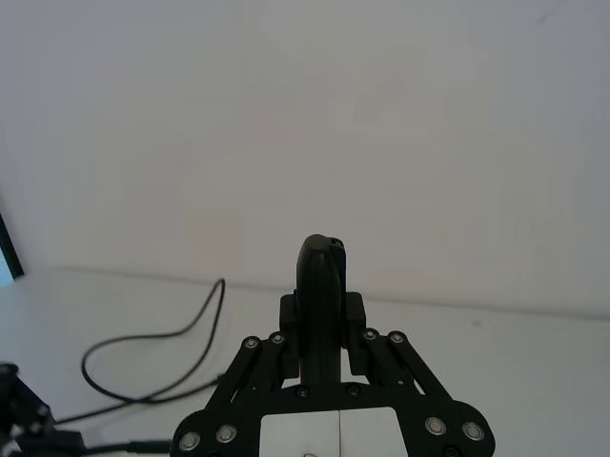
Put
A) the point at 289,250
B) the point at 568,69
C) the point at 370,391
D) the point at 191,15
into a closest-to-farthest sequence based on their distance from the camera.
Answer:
1. the point at 370,391
2. the point at 568,69
3. the point at 191,15
4. the point at 289,250

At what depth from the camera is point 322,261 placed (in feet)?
0.487

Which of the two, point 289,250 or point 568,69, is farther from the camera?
point 289,250

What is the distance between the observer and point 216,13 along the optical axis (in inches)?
17.66

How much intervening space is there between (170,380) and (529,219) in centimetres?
47.8

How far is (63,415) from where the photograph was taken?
0.371 m

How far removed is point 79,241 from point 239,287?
312mm

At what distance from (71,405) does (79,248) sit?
0.352m

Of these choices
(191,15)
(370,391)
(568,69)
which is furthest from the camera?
(191,15)

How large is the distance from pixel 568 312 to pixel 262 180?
44.7 cm

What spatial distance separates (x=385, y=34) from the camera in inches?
16.70

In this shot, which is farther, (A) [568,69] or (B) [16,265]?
(B) [16,265]

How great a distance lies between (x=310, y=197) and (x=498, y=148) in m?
0.245

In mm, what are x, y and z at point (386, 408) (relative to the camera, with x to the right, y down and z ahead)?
(23, 51, 105)

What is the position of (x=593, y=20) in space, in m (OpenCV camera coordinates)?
(0.298, -0.215, 0.384)

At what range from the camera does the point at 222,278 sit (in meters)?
0.613

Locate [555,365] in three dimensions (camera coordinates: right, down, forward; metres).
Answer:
(0.280, 0.152, 0.413)

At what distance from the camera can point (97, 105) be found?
1.738 ft

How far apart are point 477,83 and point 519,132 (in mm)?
79

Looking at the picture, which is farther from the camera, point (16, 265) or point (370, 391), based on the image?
point (16, 265)

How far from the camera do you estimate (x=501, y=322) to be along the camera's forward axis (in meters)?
0.473

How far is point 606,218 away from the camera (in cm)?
45.8

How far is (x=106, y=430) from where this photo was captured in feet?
1.176
